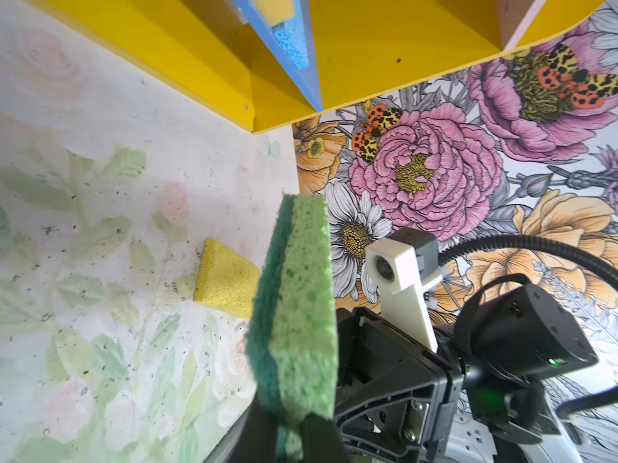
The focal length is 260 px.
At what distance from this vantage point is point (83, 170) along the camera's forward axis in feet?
0.664

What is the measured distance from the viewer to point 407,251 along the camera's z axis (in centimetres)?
18.9

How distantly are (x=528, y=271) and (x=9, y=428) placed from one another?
2.789 feet

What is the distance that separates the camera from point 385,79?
1.350ft

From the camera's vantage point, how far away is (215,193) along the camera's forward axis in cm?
36.6

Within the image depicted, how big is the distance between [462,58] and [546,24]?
0.298 ft

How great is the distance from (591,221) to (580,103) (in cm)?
24.1

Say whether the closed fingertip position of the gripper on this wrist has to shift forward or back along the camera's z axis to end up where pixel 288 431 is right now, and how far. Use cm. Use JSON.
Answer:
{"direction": "back", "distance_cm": 2.9}

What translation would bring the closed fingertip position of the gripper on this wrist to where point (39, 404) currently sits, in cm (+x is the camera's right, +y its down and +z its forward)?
(-17.3, 6.1, 6.9)

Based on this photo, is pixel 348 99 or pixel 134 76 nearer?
pixel 134 76

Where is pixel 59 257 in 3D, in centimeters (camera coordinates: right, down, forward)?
(-18.7, 1.8, 18.1)

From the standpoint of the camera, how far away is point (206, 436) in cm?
30.2

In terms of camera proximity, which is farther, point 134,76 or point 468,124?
point 468,124

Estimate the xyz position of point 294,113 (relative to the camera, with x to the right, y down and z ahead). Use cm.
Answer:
(-2.8, -19.8, 46.0)

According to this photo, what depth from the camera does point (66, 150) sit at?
192mm

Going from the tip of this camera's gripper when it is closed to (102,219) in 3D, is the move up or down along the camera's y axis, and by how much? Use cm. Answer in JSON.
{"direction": "up", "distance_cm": 5.7}

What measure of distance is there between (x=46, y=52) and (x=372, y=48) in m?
0.410

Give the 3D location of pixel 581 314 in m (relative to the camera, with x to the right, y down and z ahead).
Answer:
(0.589, 0.168, 0.620)

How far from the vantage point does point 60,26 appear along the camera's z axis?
195 mm

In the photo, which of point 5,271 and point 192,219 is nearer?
point 5,271

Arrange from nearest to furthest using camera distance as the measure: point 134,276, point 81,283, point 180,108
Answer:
point 81,283 → point 134,276 → point 180,108

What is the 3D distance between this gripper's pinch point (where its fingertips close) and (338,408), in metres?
0.087

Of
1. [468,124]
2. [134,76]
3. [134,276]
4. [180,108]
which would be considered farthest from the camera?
[468,124]

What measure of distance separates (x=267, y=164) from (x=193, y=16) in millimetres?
259

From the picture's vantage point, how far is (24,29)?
17.3 cm

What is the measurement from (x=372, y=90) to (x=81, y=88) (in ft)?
1.237

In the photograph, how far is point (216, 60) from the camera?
15.15 inches
